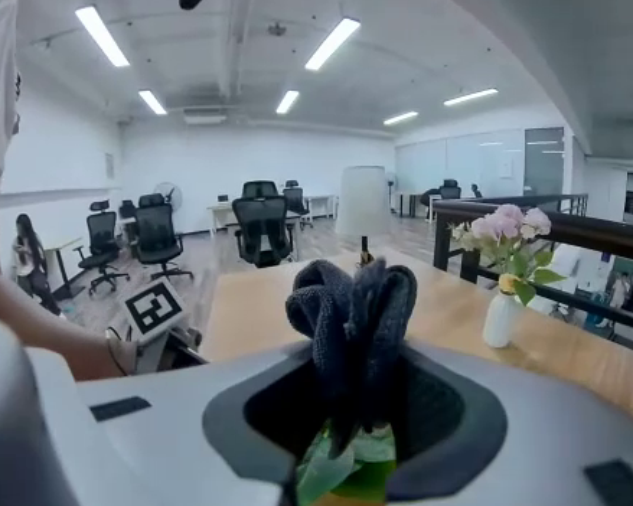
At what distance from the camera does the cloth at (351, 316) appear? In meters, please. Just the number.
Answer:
0.09
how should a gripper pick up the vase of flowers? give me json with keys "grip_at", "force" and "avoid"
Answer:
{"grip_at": "the body of the vase, below the flowers", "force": "gentle but steady", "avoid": "squeezing the petals or tipping it over"}
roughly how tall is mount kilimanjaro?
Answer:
about 5,895 metres
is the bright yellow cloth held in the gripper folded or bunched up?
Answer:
it's bunched up, but it's dark blue-grey, not yellow
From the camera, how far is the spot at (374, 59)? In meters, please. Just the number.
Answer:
2.93
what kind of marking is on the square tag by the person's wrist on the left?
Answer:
a blocky black and white pattern
